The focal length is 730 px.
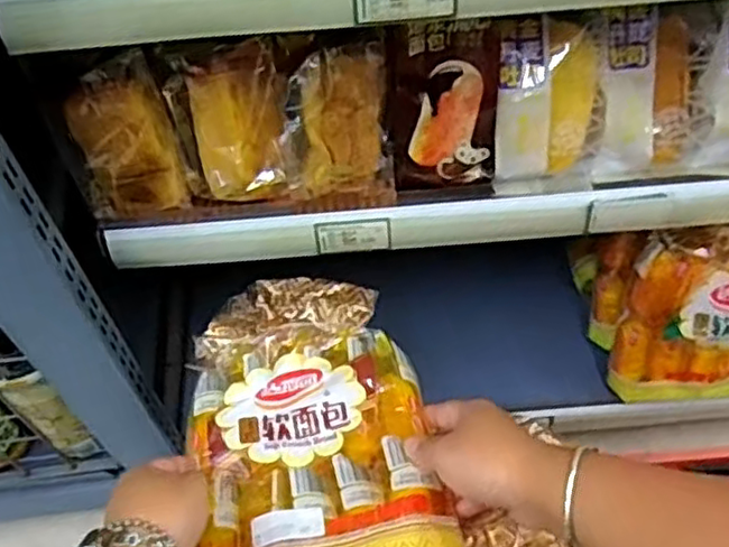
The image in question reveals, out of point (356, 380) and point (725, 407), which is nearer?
point (356, 380)

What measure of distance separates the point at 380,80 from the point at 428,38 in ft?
0.150

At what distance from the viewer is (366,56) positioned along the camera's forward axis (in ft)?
1.758

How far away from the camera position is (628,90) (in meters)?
0.578

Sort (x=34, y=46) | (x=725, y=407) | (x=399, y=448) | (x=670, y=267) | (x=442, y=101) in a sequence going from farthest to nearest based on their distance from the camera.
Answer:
(x=725, y=407) → (x=670, y=267) → (x=442, y=101) → (x=399, y=448) → (x=34, y=46)

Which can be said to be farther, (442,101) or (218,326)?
(218,326)

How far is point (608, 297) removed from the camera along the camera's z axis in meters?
0.820

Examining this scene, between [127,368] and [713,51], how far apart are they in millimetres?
548

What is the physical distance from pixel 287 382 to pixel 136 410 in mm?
207

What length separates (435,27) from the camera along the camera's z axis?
533 mm

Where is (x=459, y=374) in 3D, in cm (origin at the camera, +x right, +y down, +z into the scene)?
(10.6, 11.4, 82.2)

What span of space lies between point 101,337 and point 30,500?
36.5 cm

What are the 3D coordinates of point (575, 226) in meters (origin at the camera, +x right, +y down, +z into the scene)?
(0.181, -0.040, 0.628)

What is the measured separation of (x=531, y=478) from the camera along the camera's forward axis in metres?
0.413

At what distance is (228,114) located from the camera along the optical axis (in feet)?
1.823

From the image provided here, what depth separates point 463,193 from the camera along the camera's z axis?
24.15 inches

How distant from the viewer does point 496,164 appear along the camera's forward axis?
23.18 inches

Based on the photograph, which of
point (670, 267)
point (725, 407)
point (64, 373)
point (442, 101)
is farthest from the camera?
point (725, 407)

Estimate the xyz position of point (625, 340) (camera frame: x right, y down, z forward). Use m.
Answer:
(0.275, 0.070, 0.774)

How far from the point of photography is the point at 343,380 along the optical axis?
1.806 ft

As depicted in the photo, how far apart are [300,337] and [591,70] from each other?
12.20 inches

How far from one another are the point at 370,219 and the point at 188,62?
0.191 m
